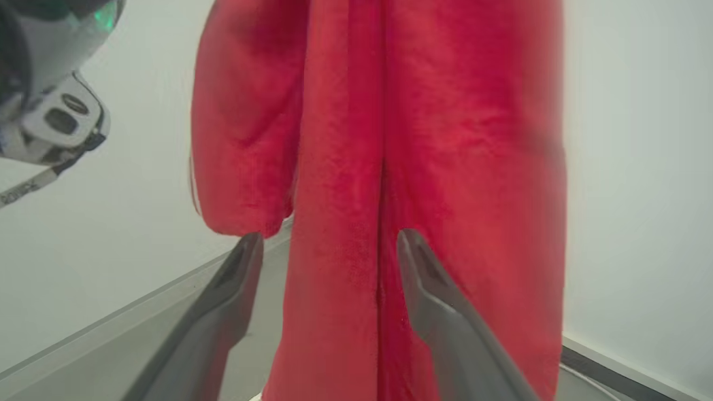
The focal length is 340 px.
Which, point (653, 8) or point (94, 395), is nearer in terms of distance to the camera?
point (653, 8)

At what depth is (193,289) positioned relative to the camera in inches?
32.56

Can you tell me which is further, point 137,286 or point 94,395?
point 137,286

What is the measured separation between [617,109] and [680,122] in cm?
7.0

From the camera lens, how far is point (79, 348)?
2.175 feet

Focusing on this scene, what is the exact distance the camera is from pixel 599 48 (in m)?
0.47

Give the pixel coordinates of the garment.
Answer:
(407, 144)

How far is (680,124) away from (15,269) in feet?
3.48

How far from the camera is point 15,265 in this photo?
21.14 inches

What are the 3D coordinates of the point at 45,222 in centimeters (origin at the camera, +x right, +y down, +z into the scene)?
(-57.8, 4.0, 55.7)

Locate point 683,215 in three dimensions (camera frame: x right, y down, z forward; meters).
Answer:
(0.440, 0.021, 0.472)

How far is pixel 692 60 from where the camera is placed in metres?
0.41

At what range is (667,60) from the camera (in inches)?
16.77

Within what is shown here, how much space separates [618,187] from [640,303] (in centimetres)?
19.6

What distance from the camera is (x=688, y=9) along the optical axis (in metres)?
0.40

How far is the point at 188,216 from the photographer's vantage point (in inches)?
30.27

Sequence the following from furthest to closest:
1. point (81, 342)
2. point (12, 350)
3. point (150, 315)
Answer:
point (150, 315)
point (81, 342)
point (12, 350)

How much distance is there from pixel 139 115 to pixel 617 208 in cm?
84.8
